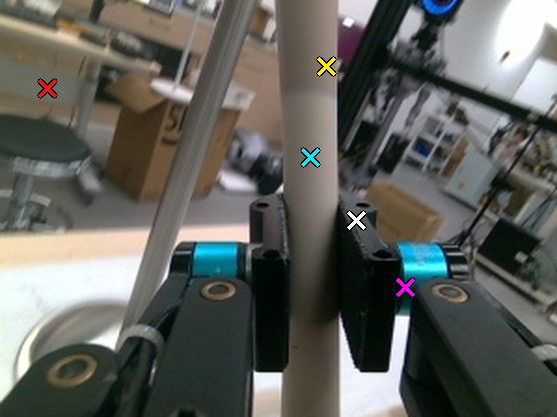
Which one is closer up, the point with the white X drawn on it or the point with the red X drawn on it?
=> the point with the white X drawn on it
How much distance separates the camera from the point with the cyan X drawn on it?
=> 9.6 centimeters
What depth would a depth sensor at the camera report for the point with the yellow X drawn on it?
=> 9.5 centimeters
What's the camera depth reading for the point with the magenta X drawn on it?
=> 7.9 centimeters
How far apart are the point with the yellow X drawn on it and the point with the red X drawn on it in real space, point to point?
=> 199.7 centimeters
